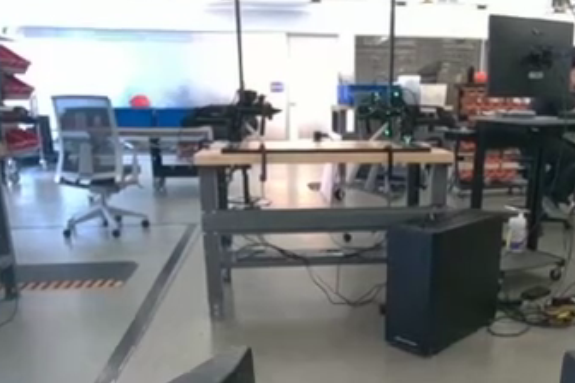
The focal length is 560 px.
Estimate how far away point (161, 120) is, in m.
3.380
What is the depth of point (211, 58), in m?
3.632
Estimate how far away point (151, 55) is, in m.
3.585
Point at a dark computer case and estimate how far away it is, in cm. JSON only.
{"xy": [444, 247], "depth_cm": 216.8}
